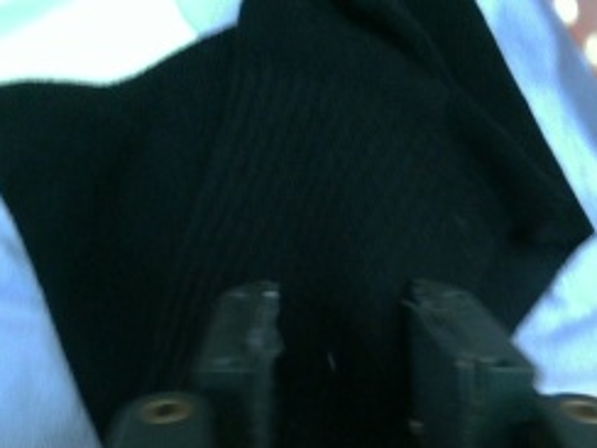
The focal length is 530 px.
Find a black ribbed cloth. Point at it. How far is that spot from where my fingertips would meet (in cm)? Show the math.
Where the fingertips would meet: pixel (337, 324), depth: about 11.2 cm
Black ribbed cloth: pixel (319, 160), depth: about 12.2 cm
Forward = object depth - fingertip depth = 12.2 - 11.2 = 1.0 cm
Right of the fingertips: about -0.3 cm
Down from the fingertips: about -3.7 cm
Distance = sqrt(forward^2 + right^2 + down^2) = sqrt(1.0^2 + (-0.3)^2 + (-3.7)^2) = 3.8 cm
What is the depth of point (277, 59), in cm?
12.8
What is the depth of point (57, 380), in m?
0.115
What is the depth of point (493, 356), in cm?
7.4
